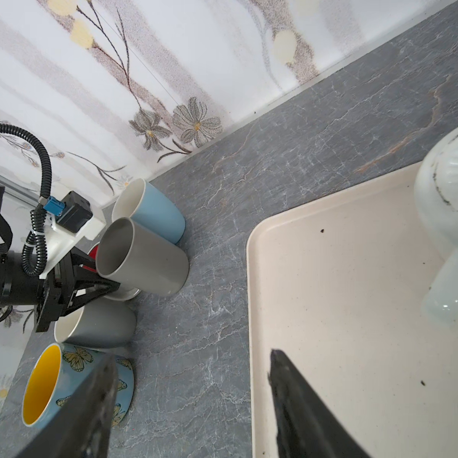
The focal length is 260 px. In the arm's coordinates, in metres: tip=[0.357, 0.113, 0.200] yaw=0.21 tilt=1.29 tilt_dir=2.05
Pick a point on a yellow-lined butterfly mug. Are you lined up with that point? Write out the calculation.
Yellow-lined butterfly mug: at (65, 365)
Spot straight below the gripper: (354, 413)
Offset right in the picture: about -0.272 m
Offset up in the picture: about 0.058 m
Picture right, in the arm's axes = (cos(yaw), sin(yaw)) = (cos(0.21), sin(0.21)) = (0.978, 0.208)
Picture up, in the arm's axes = (-sin(yaw), cos(yaw)) = (-0.208, 0.978)
Move = offset right * picture right + offset up * picture up = -0.272 * (0.978, 0.208) + 0.058 * (-0.208, 0.978) = (-0.278, 0.000) m
Goal = tip + move = (0.357, 0.113) + (-0.278, 0.000) = (0.079, 0.113) m
Distance to move = sqrt((-0.278)^2 + 0.000^2) = 0.278 m
Lined up (within 0.02 m)? 0.278 >= 0.02, so no
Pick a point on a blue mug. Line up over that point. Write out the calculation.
Blue mug: at (141, 204)
Spot straight below the gripper: (354, 413)
Offset right in the picture: about -0.168 m
Offset up in the picture: about 0.244 m
Picture right, in the arm's axes = (cos(yaw), sin(yaw)) = (cos(0.21), sin(0.21)) = (0.978, 0.208)
Picture up, in the arm's axes = (-sin(yaw), cos(yaw)) = (-0.208, 0.978)
Move = offset right * picture right + offset up * picture up = -0.168 * (0.978, 0.208) + 0.244 * (-0.208, 0.978) = (-0.215, 0.204) m
Goal = tip + move = (0.357, 0.113) + (-0.215, 0.204) = (0.142, 0.317) m
Distance to move = sqrt((-0.215)^2 + 0.204^2) = 0.296 m
Already lined up (within 0.02 m)? 0.296 >= 0.02, so no
